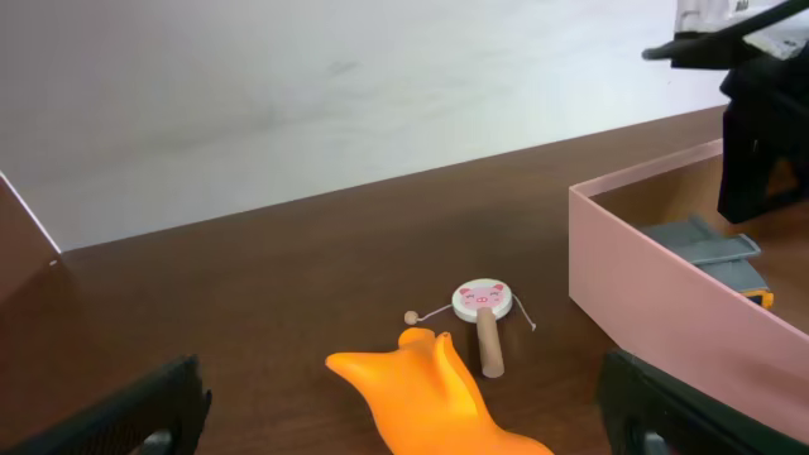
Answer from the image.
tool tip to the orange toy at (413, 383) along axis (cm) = 9
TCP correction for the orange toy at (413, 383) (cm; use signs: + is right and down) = +0, +10
